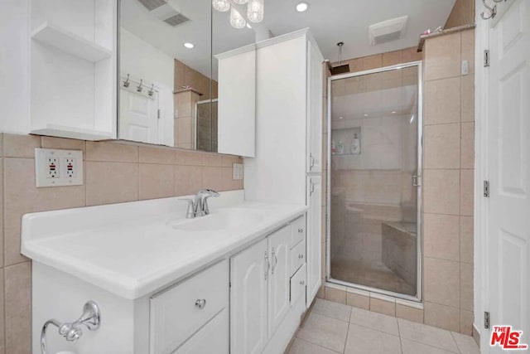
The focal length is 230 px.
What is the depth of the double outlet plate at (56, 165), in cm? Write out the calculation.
Edges: (35, 168), (83, 168)
True size ≈ 16.4 cm
Size in pixels = 83 - 35 = 48 px
Distance from the camera = focal length × true size / size in pixels = 230 × 16.4 / 48 = 78.6 cm
